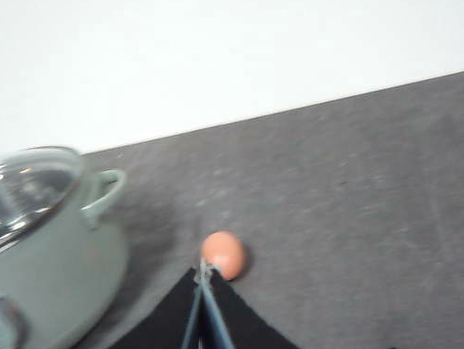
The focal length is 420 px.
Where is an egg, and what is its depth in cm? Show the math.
Location: (224, 254)
Edge pixels: (204, 240), (244, 267)
Span in the image = sqrt((244 - 204)^2 + (267 - 240)^2) = 48 px
True span ≈ 4.8 cm
Distance from the camera = focal length * true span / span in the image = 420 * 4.8 / 48 = 42.0 cm
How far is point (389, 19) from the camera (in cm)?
67.2
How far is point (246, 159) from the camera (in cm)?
63.5
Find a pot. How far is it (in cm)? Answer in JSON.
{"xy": [22, 263], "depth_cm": 33.7}
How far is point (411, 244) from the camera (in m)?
0.396
